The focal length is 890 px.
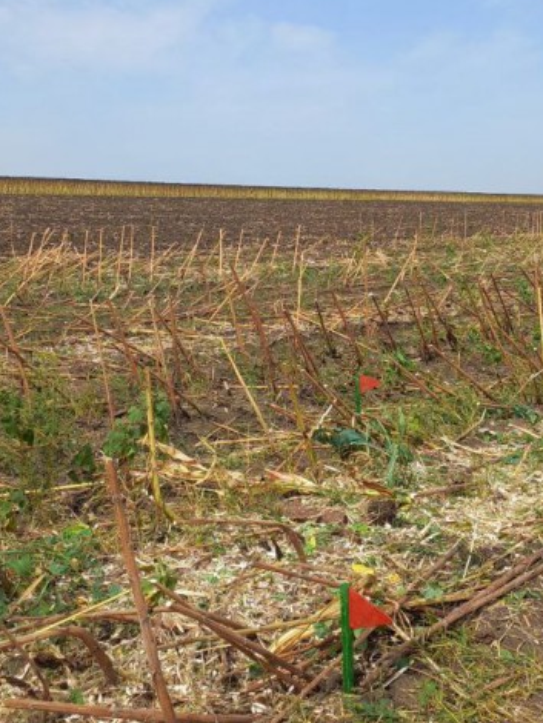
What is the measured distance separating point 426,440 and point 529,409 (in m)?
0.81

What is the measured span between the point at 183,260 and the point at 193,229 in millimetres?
6205

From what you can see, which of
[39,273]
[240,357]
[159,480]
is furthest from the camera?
[39,273]

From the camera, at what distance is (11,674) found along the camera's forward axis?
104 inches

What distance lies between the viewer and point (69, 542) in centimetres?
339

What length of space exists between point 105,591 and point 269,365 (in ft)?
7.34

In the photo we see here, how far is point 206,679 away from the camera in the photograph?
2.60 m

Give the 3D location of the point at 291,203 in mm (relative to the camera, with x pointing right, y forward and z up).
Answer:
(729, 31653, 5555)

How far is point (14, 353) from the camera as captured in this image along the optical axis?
4.80 meters

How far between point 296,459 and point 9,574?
1.47 m

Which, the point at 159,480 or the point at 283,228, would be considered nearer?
the point at 159,480

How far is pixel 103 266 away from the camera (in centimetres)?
1035

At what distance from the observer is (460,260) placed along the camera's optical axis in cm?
1152

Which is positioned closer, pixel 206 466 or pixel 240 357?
pixel 206 466

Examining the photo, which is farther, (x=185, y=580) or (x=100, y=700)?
(x=185, y=580)

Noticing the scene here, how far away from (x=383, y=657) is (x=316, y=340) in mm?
4263

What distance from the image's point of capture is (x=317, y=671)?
260 cm

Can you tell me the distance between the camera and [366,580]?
2931 mm

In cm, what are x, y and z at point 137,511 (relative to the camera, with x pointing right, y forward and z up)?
(-54, 363, -61)

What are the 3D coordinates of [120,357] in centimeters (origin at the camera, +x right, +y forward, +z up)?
(-107, 643, 3)

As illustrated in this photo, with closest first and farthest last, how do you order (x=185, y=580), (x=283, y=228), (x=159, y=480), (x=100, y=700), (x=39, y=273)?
(x=100, y=700) → (x=185, y=580) → (x=159, y=480) → (x=39, y=273) → (x=283, y=228)

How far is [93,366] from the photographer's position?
6037 millimetres

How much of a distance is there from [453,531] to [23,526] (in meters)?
1.70
